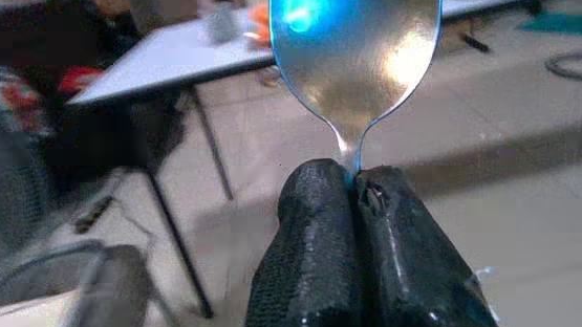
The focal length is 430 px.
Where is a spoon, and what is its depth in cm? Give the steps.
Location: (354, 7)
Edges: (270, 20), (439, 20)
Apparent span = 439 - 270 = 169 px
True span ≈ 4.6 cm
Distance = focal length × true span / apparent span = 430 × 4.6 / 169 = 11.7 cm
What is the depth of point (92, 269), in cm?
76.1
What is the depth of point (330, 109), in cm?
11.4
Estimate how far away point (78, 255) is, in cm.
79.9
